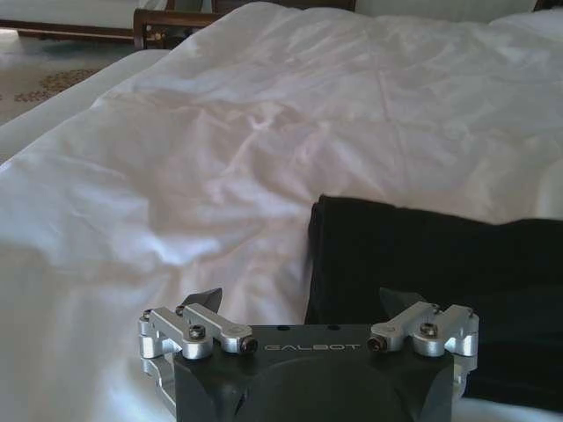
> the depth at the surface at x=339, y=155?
17 inches.
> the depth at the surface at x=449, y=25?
51 inches.
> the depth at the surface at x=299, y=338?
5 inches.
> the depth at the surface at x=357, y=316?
10 inches.
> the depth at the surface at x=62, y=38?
114 inches.
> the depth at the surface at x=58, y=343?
9 inches.
